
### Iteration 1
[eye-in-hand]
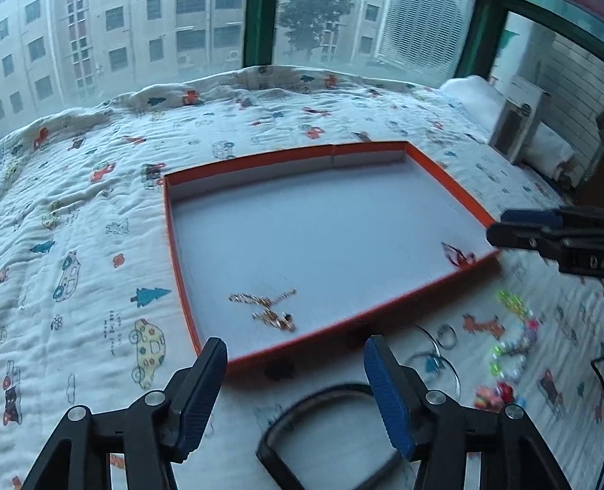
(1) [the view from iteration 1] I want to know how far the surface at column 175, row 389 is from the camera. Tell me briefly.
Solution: Somewhere near 7.5 centimetres.
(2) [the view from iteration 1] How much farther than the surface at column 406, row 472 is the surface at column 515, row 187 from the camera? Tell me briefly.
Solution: The surface at column 515, row 187 is farther by 26.0 centimetres.

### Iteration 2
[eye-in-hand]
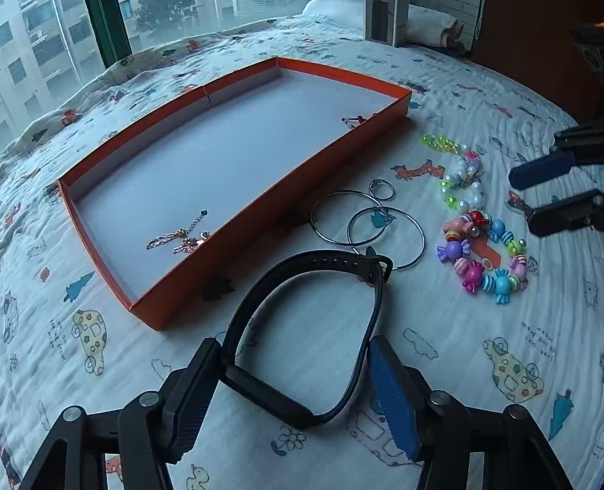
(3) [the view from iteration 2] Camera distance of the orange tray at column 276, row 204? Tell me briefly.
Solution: Estimated at 16.7 centimetres.
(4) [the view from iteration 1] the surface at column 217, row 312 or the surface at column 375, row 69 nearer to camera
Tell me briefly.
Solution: the surface at column 217, row 312

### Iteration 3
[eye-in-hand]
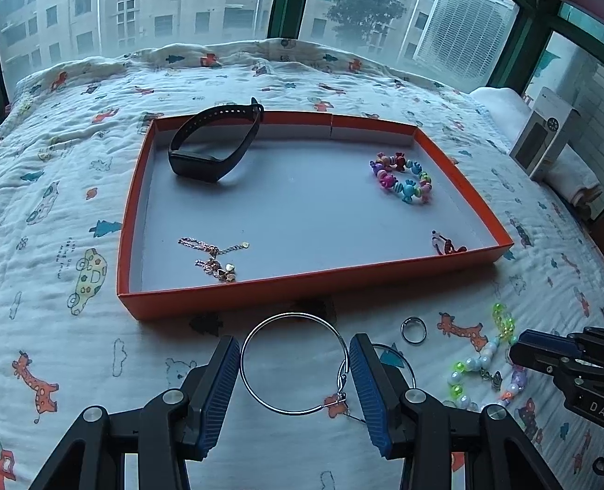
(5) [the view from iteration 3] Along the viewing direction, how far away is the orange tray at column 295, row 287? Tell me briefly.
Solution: It's about 15.4 centimetres away.
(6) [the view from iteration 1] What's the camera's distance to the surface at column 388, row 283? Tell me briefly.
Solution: 22.1 centimetres from the camera.
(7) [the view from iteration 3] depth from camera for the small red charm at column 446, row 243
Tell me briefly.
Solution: The small red charm at column 446, row 243 sits about 22.0 centimetres away.
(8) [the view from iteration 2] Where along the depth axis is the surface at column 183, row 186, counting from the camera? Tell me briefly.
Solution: It's 20.4 centimetres away.
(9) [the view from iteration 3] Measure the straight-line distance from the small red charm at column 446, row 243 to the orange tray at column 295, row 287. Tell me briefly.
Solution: I'd say 14.5 centimetres.
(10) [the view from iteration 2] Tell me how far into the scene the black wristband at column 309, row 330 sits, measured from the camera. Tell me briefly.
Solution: Estimated at 13.7 centimetres.
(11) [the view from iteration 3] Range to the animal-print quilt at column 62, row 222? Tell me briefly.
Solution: The animal-print quilt at column 62, row 222 sits about 17.1 centimetres away.
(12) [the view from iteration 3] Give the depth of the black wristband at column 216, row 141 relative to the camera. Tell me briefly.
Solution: About 25.9 centimetres.
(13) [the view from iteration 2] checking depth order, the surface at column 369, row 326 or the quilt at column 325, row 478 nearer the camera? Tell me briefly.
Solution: It's the quilt at column 325, row 478.
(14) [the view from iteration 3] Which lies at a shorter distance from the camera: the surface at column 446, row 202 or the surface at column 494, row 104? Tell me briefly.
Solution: The surface at column 446, row 202 is closer to the camera.
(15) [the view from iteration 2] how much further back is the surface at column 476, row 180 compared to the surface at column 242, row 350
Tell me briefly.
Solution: Around 6.6 centimetres deeper.
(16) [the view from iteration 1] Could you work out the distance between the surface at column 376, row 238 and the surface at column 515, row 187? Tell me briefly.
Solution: I'd say 34.3 centimetres.
